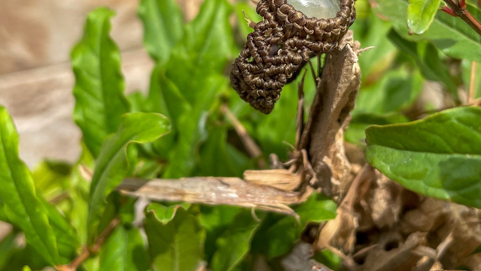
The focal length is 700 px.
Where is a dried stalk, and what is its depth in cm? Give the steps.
Pixel: (214, 192)
Edges: (120, 185), (305, 198)
Apparent span = sqrt((305 - 120)**2 + (198 - 185)**2) = 185 px
Physical span ~ 4.0 cm
Distance = focal length * physical span / apparent span = 700 * 4.0 / 185 = 15.1 cm
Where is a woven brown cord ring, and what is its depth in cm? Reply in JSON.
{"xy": [287, 37], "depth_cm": 12.0}
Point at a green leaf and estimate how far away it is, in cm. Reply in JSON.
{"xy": [19, 187], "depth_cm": 15.1}
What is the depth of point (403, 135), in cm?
11.6
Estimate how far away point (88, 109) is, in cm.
17.4
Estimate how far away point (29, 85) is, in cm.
35.0
